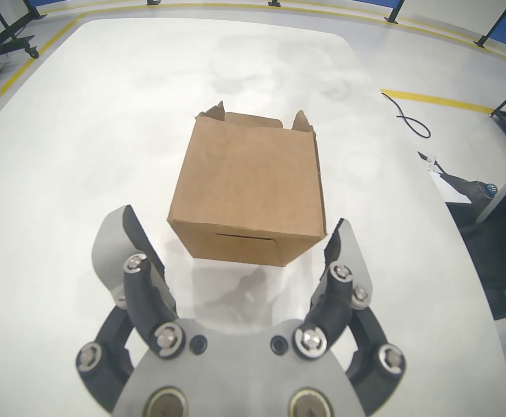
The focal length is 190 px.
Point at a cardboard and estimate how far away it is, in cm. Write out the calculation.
Position in the image: (248, 199)
Edge pixels: (179, 176), (321, 191)
Span in pixels = √((321 − 179)² + (191 − 176)²) = 143 px
Physical span ≈ 8.2 cm
Distance = focal length × physical span / span in pixels = 190 × 8.2 / 143 = 10.9 cm
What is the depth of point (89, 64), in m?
0.291
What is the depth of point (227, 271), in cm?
16.2
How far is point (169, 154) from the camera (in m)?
0.216
